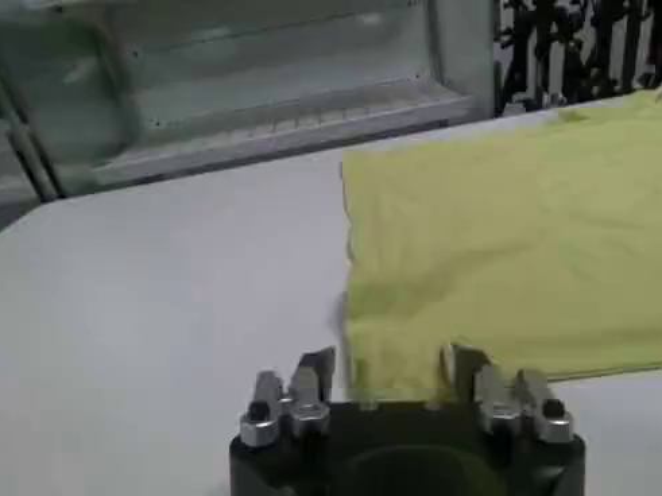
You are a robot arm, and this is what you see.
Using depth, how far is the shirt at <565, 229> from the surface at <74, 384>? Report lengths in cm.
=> About 33.9cm
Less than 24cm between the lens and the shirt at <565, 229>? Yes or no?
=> No
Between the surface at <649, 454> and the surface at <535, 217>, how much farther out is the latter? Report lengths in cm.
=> About 18.2cm
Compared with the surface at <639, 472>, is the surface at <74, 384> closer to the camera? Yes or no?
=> No
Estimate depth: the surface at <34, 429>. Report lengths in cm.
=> About 24.1cm
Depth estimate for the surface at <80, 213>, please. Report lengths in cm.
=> About 56.9cm
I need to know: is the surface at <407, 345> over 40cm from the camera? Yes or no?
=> No
